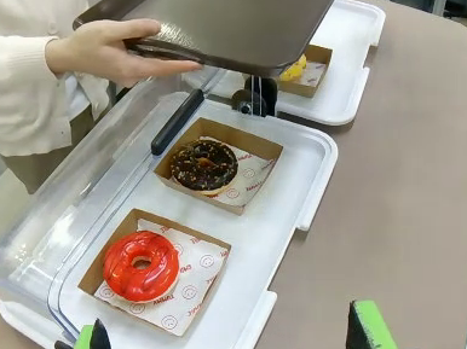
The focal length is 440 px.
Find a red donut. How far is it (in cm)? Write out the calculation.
Position in the image: (132, 280)
Edge pixels: (104, 266), (178, 266)
Size in pixels = 178 − 104 = 74 px
Real size ≈ 8.5 cm
Depth = focal length × real size ÷ size in pixels = 440 × 8.5 ÷ 74 = 50.5 cm
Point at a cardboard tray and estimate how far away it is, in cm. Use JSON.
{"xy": [205, 127], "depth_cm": 65.4}
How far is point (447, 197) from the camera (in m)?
0.576
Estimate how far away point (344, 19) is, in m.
0.873
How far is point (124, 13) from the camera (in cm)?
56.7
